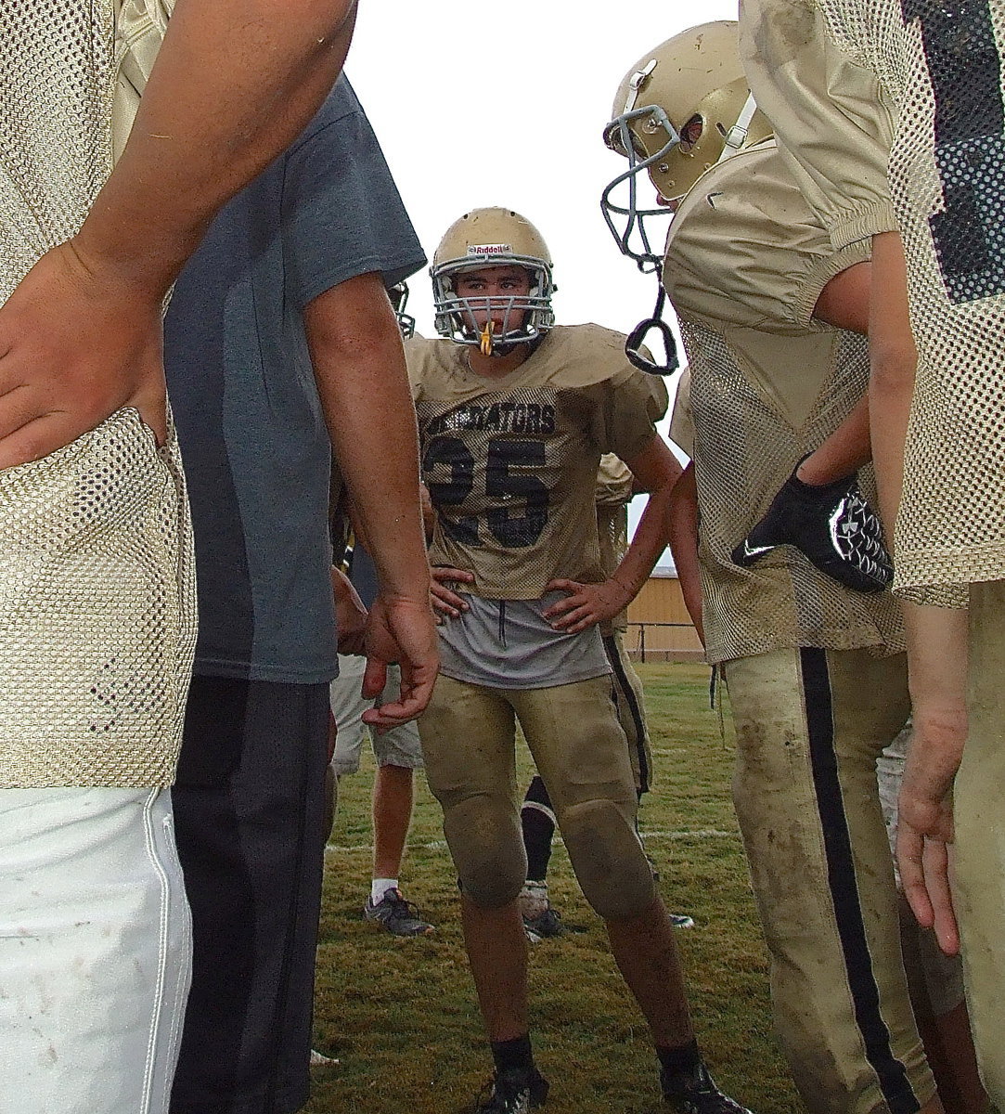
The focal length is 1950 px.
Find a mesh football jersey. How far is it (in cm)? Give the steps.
Position in the image: (761, 401)
Edges: (739, 156), (788, 646)
Span in the image = sqrt((788 - 739)^2 + (646 - 156)^2) = 492 px
Real span: about 62.8 cm
Depth = focal length * real span / span in the image = 1950 * 62.8 / 492 = 248.9 cm
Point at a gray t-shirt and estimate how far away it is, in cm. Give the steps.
Position in the image: (272, 390)
Edges: (237, 675), (343, 78)
Span in the image = sqrt((343 - 237)^2 + (675 - 78)^2) = 606 px
Real span: about 64.7 cm
Depth = focal length * real span / span in the image = 1950 * 64.7 / 606 = 208.2 cm
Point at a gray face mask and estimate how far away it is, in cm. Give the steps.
Position in the image: (504, 306)
Edges: (436, 308), (550, 306)
Span in the image = sqrt((550 - 436)^2 + (308 - 306)^2) = 114 px
Real span: about 19.5 cm
Depth = focal length * real span / span in the image = 1950 * 19.5 / 114 = 333.6 cm
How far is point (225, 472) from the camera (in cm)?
205.4
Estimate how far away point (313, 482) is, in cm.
210.1
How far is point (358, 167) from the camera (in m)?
2.13
